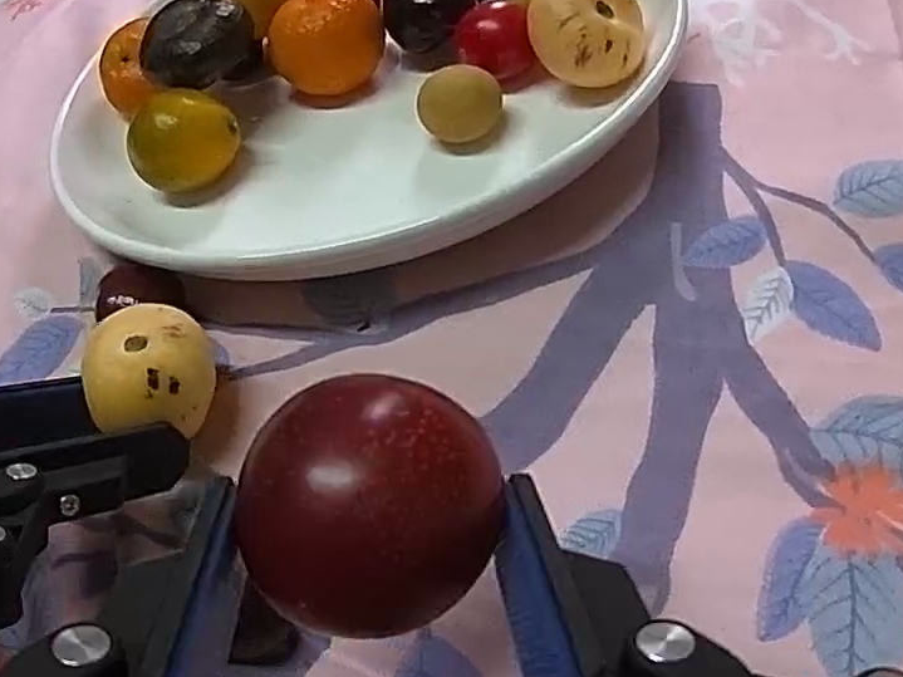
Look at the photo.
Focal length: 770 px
[request] Pick the pale yellow fruit seen at (151,363) as your reference: is the round dark-red smooth-skinned fruit seen at (368,523) to the left or to the right in the frame?
[reply] right
[request] Using the pale yellow fruit seen at (151,363) as the anchor, say whether the white plate seen at (325,187) is right or left of it in the image.
[reply] right
[request] For grasp planning: is the width of the round dark-red smooth-skinned fruit seen at (368,523) more than 3 inches?
[reply] no
[request] compared to the round dark-red smooth-skinned fruit seen at (368,523), is the pale yellow fruit seen at (151,363) closer to or farther from the camera?
[reply] farther
[request] To reach the white plate seen at (325,187), which is stationary, would the round dark-red smooth-skinned fruit seen at (368,523) move closer to the camera or farther from the camera?
[reply] farther
